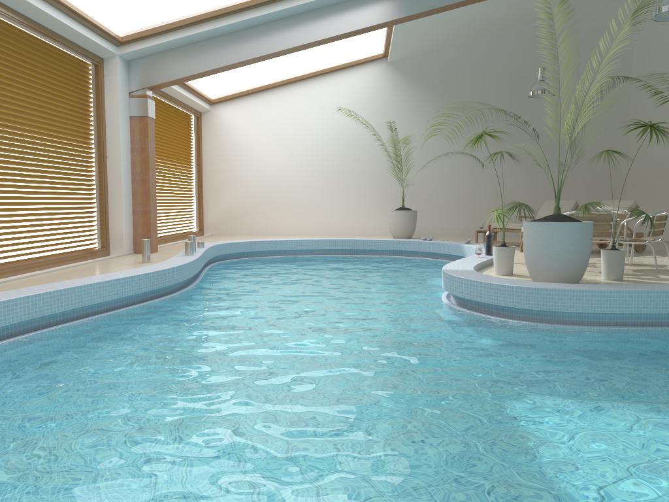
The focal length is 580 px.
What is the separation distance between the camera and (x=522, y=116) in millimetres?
13755

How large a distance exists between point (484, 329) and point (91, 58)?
6.86 meters

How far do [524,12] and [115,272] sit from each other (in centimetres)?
1030

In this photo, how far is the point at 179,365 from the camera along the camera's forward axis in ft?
12.8

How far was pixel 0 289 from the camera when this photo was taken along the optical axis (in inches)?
220

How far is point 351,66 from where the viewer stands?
13845mm

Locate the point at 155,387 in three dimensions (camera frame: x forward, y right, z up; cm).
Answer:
(344, -107, -81)

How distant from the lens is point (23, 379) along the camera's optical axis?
141 inches

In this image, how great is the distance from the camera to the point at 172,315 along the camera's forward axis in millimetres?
5621

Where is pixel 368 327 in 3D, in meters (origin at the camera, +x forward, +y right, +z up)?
(5.06, 0.29, -0.67)

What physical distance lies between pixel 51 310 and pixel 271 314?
1.95 metres

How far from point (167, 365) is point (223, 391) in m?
0.72

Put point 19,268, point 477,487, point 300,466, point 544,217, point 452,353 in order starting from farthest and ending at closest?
point 19,268 → point 544,217 → point 452,353 → point 300,466 → point 477,487

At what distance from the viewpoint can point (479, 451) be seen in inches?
101

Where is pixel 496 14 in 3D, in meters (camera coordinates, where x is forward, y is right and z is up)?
(11.93, 3.34, 4.86)

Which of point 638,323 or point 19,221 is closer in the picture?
point 638,323

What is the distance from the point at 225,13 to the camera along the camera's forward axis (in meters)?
8.57

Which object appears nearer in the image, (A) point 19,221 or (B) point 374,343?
(B) point 374,343

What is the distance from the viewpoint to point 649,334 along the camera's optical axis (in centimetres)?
481

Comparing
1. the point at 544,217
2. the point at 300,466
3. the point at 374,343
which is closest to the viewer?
the point at 300,466

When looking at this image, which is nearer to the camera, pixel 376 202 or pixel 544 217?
pixel 544 217

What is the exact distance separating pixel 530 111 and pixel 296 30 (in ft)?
23.2

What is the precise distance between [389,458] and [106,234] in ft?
24.8
